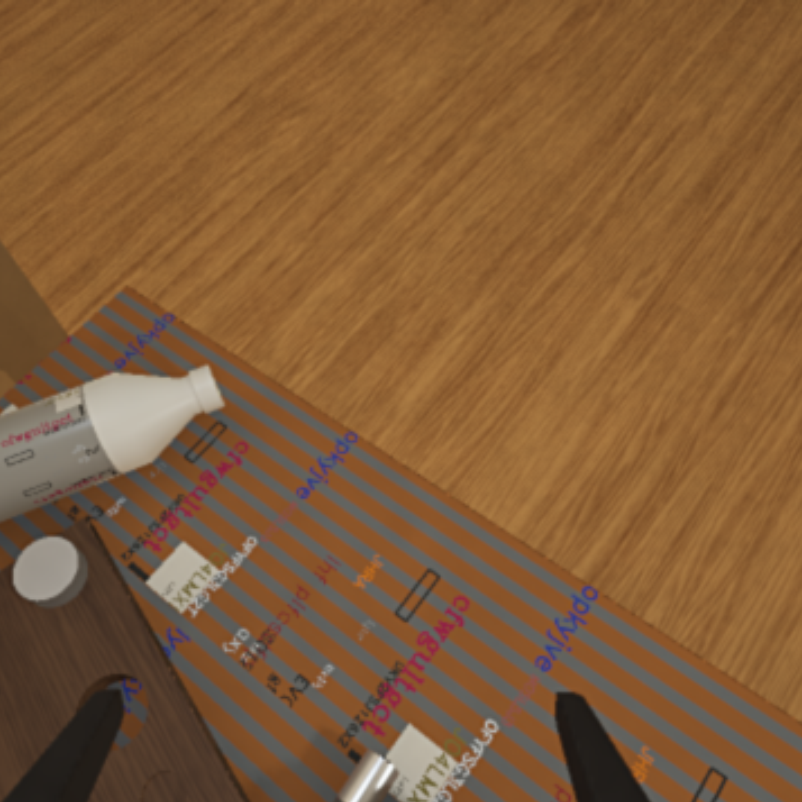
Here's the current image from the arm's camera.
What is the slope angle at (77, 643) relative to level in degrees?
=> 0
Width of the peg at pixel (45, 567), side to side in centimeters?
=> 4
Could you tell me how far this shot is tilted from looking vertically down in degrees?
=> 32
